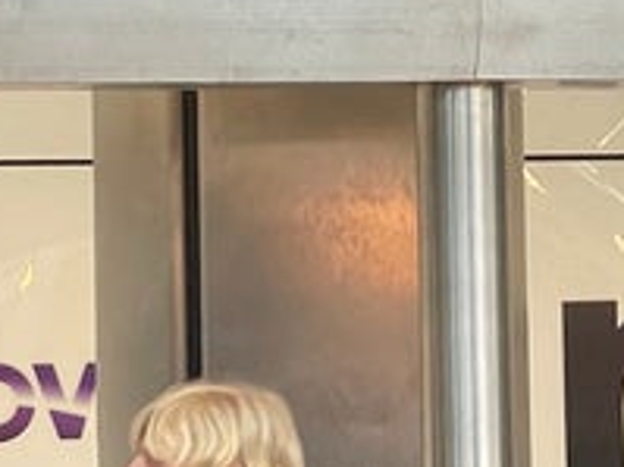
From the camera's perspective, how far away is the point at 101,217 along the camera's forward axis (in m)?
5.43

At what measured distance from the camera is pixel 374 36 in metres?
4.18

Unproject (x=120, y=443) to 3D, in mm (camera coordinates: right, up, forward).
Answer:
(-383, -420, 5436)

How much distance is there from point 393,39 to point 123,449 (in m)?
1.52

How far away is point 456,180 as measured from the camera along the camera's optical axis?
4.26 metres

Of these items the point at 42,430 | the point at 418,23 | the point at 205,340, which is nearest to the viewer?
the point at 418,23

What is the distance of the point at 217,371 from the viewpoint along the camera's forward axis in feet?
16.6

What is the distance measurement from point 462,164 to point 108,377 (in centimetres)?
138

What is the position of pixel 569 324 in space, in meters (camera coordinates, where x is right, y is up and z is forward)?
(0.71, -0.25, 7.50)

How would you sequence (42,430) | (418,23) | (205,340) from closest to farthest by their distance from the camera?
(418,23)
(205,340)
(42,430)

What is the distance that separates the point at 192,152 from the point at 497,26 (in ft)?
3.39

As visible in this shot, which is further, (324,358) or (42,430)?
(42,430)

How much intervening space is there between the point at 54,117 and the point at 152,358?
220cm

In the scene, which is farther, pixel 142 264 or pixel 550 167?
pixel 550 167

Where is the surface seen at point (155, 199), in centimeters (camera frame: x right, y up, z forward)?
(-30, 7, 522)

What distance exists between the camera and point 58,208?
23.9ft

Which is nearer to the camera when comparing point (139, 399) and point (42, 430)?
point (139, 399)

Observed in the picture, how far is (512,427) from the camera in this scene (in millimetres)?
4265

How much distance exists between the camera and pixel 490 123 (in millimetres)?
4251

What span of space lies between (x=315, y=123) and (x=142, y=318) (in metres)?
0.70

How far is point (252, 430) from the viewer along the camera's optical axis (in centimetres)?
401

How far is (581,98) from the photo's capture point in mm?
7681

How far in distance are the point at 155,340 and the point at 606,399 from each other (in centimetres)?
248
